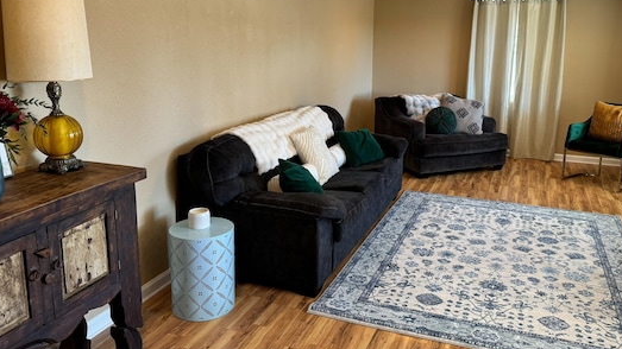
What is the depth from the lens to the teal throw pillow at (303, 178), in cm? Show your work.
Edges: (279, 186), (322, 186)
Physical size parallel to the image plane ≈ 28.3 cm
Size in pixels = 322 − 279 = 43 px
Focal length ≈ 510 px
Distance from the camera = focal length × physical size / size in pixels = 510 × 28.3 / 43 = 335.7 cm
